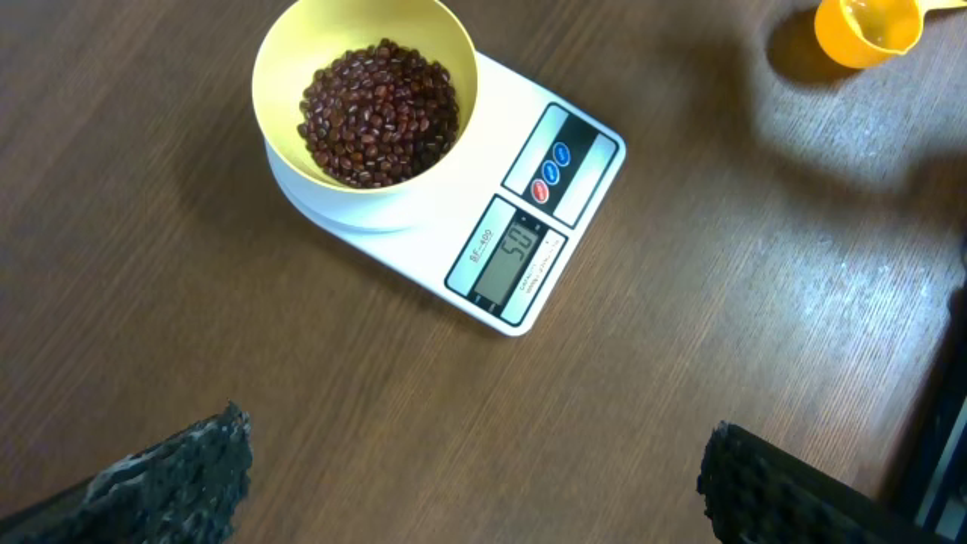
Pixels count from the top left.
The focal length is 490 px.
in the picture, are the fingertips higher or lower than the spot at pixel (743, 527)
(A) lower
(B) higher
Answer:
B
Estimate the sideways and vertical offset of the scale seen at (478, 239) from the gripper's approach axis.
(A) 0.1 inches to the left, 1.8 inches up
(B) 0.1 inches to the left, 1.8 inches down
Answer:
B
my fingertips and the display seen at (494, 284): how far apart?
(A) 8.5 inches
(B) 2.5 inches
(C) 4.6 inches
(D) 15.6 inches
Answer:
A
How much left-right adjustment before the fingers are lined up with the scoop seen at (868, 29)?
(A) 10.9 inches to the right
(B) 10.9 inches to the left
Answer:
A
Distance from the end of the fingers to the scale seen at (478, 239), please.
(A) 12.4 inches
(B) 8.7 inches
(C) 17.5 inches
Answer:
B
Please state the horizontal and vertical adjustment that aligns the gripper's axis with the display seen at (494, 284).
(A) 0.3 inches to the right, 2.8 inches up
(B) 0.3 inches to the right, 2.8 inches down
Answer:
B
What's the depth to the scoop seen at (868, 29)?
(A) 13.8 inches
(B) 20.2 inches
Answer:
A
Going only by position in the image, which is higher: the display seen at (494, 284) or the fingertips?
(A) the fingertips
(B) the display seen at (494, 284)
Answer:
B
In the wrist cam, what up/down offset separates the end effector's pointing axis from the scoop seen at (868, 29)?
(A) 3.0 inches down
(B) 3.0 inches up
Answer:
B
